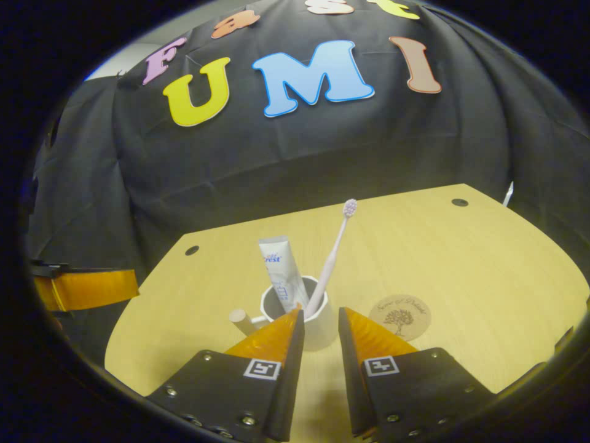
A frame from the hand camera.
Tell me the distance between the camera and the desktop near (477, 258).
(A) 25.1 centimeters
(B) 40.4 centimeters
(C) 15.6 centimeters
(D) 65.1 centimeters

(A)

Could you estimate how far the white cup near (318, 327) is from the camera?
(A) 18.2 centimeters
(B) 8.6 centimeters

(A)

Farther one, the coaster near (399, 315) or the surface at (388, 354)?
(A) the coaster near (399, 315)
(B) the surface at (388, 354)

(A)

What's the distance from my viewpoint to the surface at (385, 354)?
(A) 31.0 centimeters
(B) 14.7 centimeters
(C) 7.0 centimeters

(C)

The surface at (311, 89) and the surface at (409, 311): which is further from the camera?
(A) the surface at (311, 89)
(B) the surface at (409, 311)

(A)

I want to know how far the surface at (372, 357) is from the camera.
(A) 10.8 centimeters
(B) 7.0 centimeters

(B)

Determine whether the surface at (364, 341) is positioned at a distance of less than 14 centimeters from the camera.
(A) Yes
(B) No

(A)

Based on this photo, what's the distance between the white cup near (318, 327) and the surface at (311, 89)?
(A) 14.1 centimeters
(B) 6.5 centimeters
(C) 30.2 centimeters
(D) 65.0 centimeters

(D)

